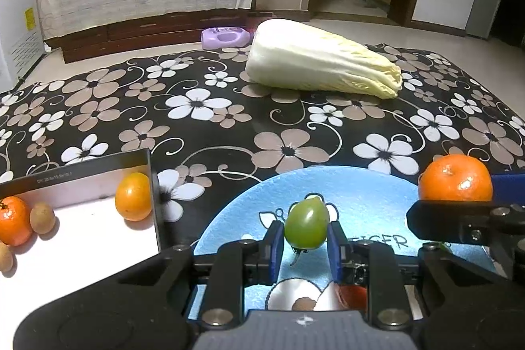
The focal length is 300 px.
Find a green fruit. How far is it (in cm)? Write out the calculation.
Pixel: (307, 221)
Opposite edges: (302, 249), (311, 198)
Size in pixels = √((311 - 302)² + (249 - 198)²) = 52 px
Actual size ≈ 2.9 cm
Depth = focal length × actual size / size in pixels = 300 × 2.9 / 52 = 16.7 cm
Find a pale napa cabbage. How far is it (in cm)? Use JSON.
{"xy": [290, 55], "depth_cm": 32.7}
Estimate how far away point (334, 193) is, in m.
0.23
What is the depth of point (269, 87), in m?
0.38
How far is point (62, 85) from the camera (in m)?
0.34
